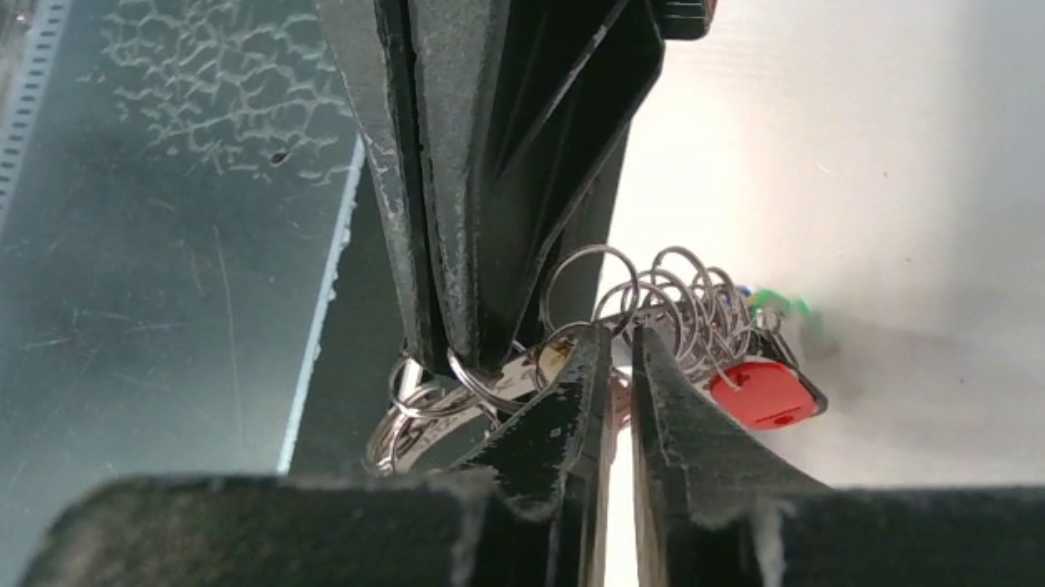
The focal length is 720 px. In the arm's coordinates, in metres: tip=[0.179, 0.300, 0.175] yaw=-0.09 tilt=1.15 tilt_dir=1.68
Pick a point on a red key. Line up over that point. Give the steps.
Red key: at (767, 403)
Going straight down, the gripper lands at: (784, 377)
Offset right in the picture ≈ 0.011 m (measured in the arm's xy plane; from this camera angle, the point appears left of the landing spot)
Offset up in the picture ≈ -0.012 m
Picture right, in the arm's axes = (cos(yaw), sin(yaw)) = (cos(-0.09), sin(-0.09)) = (0.996, -0.090)
Picture up, in the arm's axes = (-sin(yaw), cos(yaw)) = (0.090, 0.996)
Move = offset right × picture right + offset up × picture up = 0.011 × (0.996, -0.090) + (-0.012) × (0.090, 0.996) = (0.010, -0.013) m
Goal = tip + move = (0.179, 0.300) + (0.010, -0.013) = (0.189, 0.287) m
Distance to move = √(0.010² + (-0.013)²) = 0.016 m
Lined up to begin with (within 0.02 m)? 0.016 < 0.02, so yes
